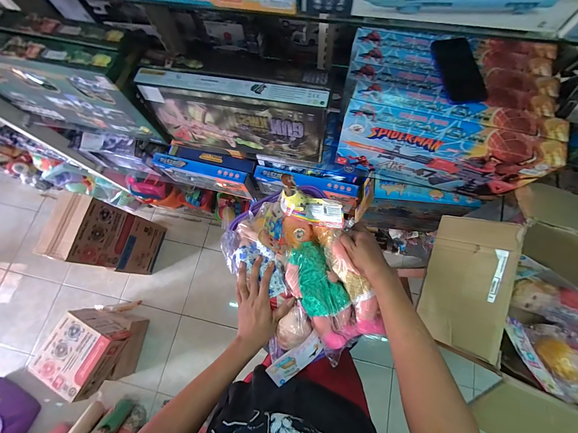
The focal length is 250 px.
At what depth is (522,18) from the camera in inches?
11.07

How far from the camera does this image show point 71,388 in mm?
1064

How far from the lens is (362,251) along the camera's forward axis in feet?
1.684

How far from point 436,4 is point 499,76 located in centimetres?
35.2

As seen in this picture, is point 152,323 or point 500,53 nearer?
point 500,53

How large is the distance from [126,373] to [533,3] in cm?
182.5

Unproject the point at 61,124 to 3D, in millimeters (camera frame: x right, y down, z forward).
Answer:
(-951, -386, 1048)

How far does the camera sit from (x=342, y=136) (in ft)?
1.892

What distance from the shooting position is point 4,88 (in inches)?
26.56

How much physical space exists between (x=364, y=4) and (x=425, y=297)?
50.6cm

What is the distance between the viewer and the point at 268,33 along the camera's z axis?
0.783 m

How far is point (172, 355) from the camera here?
1361mm

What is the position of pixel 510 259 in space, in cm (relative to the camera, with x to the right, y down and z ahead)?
(39.7, 7.7, 44.8)

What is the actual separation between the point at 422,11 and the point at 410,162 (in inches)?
13.73

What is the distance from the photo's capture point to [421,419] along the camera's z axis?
33.2cm

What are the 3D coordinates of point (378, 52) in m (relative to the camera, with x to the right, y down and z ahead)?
(0.197, -0.363, 0.553)

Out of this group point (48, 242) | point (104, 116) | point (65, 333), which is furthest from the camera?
point (65, 333)

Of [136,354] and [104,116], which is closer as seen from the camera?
[104,116]

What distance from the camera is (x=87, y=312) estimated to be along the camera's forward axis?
1245mm

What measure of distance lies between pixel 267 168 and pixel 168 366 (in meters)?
1.211

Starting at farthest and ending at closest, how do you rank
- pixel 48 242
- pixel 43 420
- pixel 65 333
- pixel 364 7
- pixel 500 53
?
pixel 43 420 > pixel 65 333 > pixel 48 242 > pixel 500 53 > pixel 364 7

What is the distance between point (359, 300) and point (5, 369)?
2140 mm
